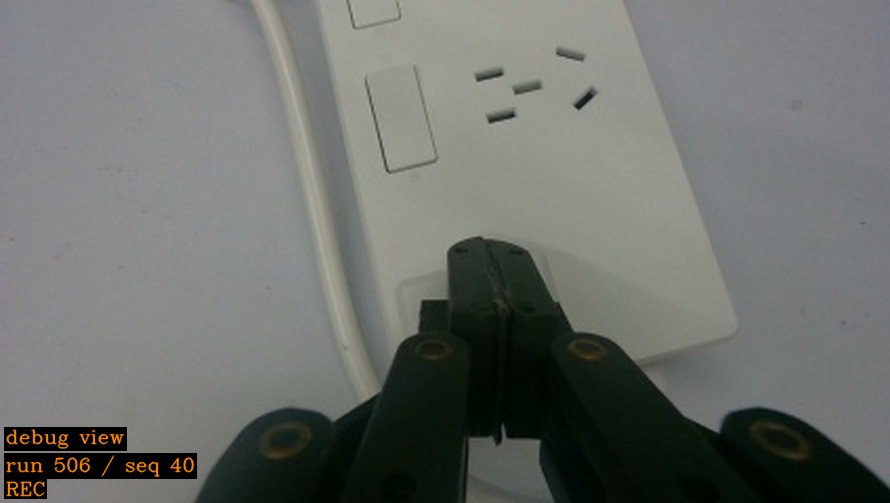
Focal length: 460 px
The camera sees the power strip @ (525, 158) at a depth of 11.8 cm.
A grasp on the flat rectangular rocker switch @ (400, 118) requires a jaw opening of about 1.3 cm.
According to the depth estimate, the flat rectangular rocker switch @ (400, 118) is 12.2 cm from the camera.
